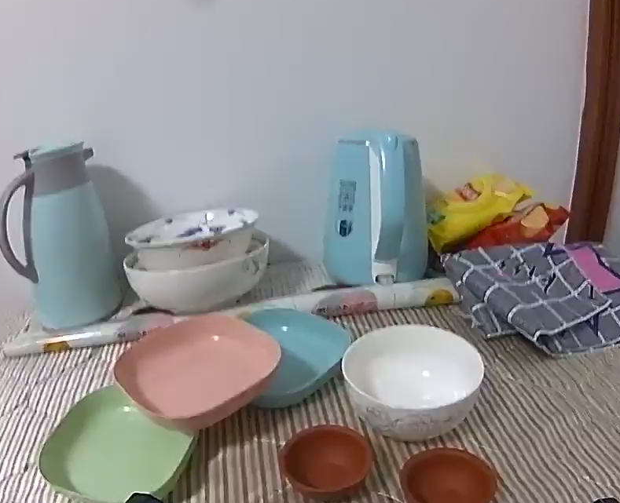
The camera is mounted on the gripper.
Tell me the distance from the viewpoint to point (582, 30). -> ~70.3 cm
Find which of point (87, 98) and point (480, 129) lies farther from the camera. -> Point (480, 129)
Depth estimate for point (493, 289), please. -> ~52.9 cm
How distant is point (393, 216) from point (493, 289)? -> ~14.3 cm
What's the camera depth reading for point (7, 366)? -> ~52.9 cm
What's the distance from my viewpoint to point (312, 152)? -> ~72.0 cm
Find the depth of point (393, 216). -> ~55.1 cm
